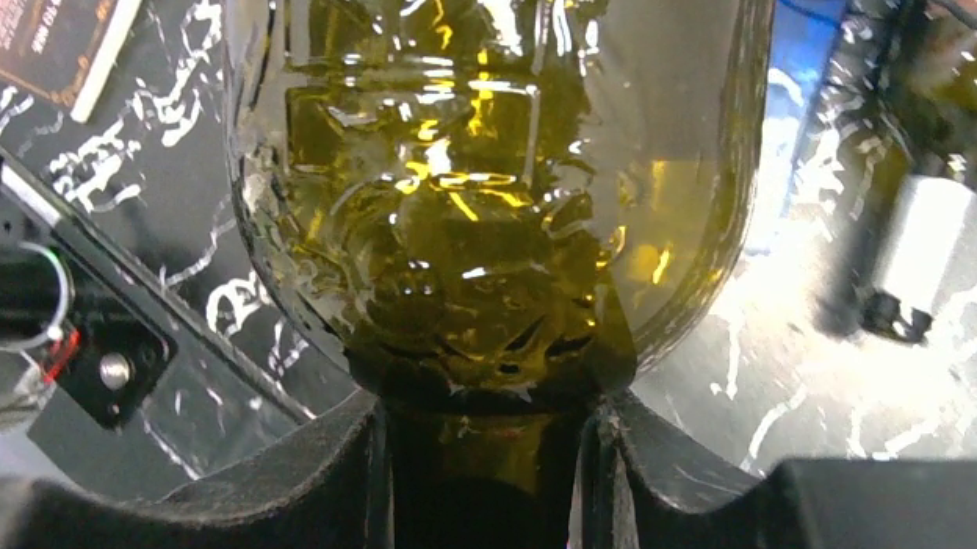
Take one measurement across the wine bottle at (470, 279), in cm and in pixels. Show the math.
True size: about 7.0 cm
Opposite edges: (263, 279), (724, 279)
Size in pixels = 724 - 263 = 461 px
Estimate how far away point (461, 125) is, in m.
0.084
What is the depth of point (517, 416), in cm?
10.3
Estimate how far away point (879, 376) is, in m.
0.338
